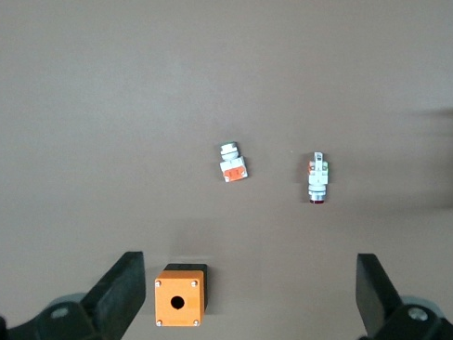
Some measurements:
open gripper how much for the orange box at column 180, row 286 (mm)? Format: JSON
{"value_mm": 80}
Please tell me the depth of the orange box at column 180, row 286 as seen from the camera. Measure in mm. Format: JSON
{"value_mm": 565}
